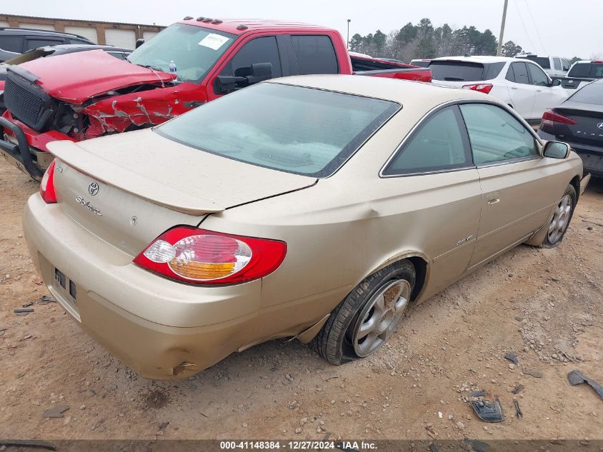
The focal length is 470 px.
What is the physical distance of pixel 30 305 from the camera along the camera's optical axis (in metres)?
3.12

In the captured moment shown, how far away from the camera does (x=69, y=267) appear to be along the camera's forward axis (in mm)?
2120

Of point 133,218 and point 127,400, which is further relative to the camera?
point 127,400

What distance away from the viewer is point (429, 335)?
3150 millimetres

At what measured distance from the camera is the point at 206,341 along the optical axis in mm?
1893

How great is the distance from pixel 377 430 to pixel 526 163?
236 centimetres

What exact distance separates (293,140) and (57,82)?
2.85 meters

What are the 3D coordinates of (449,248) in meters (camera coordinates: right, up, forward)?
(0.92, -0.14, 2.93)

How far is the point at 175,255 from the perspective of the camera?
6.17 ft

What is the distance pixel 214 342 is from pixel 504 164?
8.04ft

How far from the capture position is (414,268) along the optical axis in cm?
287

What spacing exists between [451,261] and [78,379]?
2322 mm

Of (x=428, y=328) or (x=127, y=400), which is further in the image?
(x=428, y=328)

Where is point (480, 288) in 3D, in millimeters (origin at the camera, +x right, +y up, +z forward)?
(1463, -514, 3821)

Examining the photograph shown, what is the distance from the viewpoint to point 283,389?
2.55m

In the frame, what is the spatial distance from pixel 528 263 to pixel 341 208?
114 inches

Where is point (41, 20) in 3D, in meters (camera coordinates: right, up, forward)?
(-16.98, 13.45, 30.58)

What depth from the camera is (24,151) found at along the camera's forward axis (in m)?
4.26

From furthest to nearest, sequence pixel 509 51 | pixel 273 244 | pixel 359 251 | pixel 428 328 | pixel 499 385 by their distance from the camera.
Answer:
pixel 509 51
pixel 428 328
pixel 499 385
pixel 359 251
pixel 273 244

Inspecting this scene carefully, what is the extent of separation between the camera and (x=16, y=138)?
4486mm

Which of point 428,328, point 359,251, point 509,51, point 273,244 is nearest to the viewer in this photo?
point 273,244

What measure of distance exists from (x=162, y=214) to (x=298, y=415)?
1.24m

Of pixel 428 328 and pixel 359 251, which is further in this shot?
pixel 428 328
